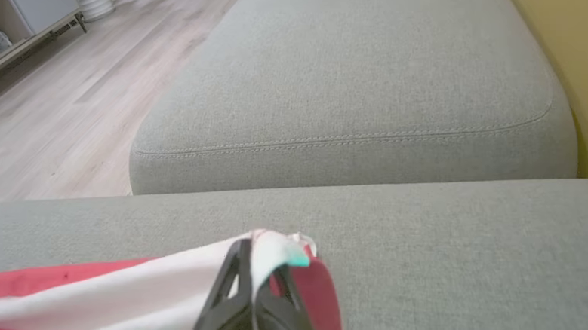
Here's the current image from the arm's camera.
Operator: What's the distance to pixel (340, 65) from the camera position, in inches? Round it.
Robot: About 20 inches.
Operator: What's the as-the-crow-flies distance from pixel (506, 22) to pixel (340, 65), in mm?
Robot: About 229 millimetres.
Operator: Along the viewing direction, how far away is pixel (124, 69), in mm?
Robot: About 1885 millimetres.
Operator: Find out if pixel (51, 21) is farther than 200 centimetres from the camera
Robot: Yes.
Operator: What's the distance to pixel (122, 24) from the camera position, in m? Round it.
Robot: About 2.64 metres.
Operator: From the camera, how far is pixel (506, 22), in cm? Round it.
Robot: About 55 centimetres.
